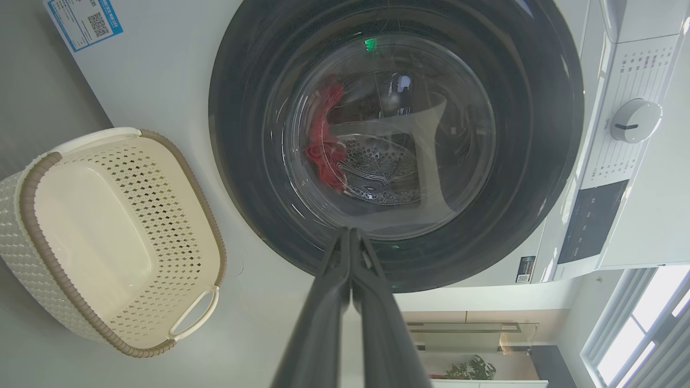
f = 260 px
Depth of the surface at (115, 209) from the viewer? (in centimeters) 44.3 cm
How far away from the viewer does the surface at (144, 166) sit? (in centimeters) 42.4 cm
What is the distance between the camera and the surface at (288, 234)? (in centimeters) 45.0 cm
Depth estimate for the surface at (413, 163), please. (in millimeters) 451 mm
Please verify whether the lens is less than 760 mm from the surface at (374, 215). yes
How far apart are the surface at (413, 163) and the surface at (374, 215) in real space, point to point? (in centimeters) 11.8 cm
